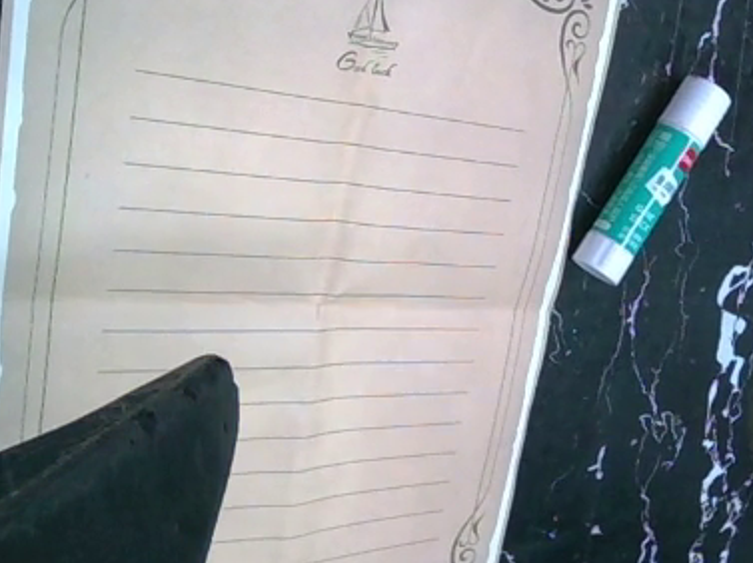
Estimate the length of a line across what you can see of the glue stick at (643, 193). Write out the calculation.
Actual size: about 8.3 cm
Edges: (592, 275), (713, 84)
Apparent size = sqrt((713 - 592)^2 + (275 - 84)^2) = 226 px
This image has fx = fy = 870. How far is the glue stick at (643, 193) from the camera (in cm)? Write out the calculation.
Distance = focal length * actual size / apparent size = 870 * 8.3 / 226 = 32.0 cm
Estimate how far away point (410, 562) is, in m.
0.323
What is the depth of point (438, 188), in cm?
28.1
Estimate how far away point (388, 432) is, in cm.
30.0
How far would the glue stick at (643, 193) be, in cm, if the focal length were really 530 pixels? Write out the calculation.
Distance = focal length * actual size / apparent size = 530 * 8.3 / 226 = 19.5 cm
